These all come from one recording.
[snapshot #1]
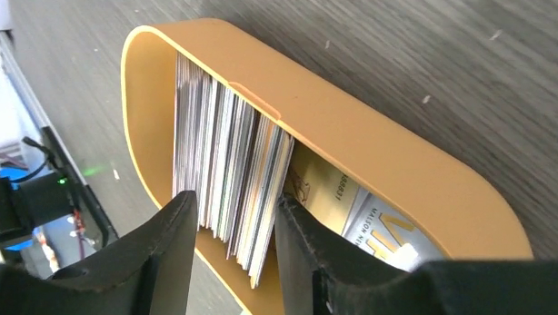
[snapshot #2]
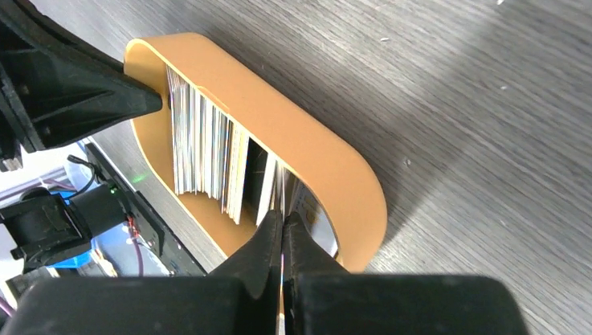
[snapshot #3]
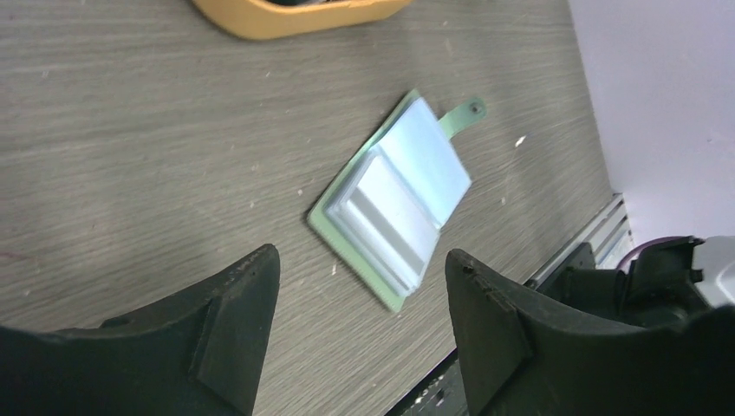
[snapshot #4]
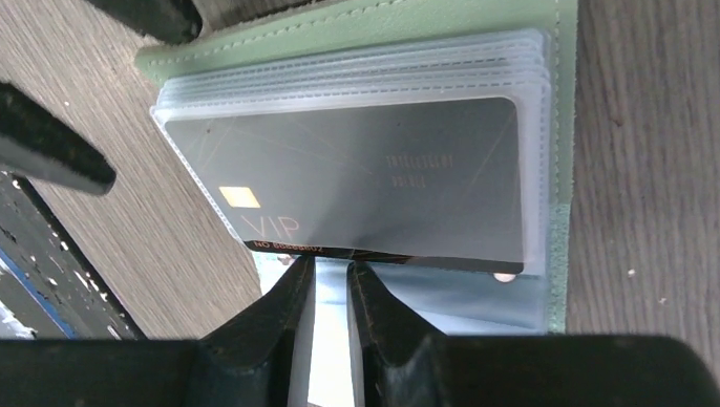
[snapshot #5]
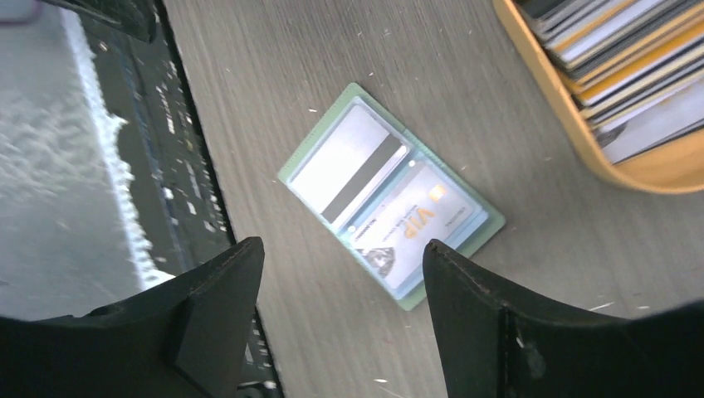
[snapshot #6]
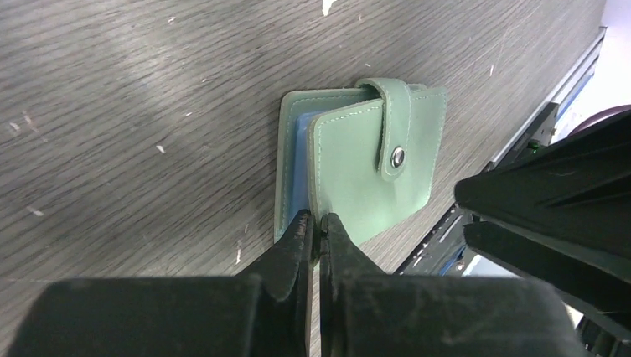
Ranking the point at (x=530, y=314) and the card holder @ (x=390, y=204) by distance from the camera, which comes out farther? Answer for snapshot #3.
the card holder @ (x=390, y=204)

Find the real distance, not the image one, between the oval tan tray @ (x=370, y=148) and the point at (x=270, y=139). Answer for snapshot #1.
~46 mm

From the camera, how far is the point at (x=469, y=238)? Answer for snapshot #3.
~360 mm

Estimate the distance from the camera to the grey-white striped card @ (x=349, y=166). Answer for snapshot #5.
~283 mm

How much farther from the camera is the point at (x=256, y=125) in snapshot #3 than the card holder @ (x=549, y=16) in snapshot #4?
145 mm

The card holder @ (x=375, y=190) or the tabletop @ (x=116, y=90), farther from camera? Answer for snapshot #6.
the card holder

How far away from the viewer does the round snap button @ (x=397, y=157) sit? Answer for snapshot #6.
~168 mm

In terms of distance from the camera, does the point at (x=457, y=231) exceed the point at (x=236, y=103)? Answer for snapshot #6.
yes

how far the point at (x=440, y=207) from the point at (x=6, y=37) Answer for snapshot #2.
~223 mm

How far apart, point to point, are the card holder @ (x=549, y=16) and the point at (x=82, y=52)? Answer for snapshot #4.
~140 mm

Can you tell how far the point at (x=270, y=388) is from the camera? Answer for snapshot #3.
~219 mm

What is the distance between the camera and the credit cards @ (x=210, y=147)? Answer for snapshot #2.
~201 mm

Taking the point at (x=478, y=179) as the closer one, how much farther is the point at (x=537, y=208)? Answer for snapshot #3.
~77 mm

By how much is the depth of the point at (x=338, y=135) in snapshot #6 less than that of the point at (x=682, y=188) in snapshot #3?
468 mm

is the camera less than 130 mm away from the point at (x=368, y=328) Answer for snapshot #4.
yes

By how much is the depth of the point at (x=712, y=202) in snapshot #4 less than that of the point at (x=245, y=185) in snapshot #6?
33 mm

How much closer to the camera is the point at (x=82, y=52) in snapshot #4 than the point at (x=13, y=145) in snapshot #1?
627 mm

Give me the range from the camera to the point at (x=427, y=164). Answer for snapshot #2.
~152 mm

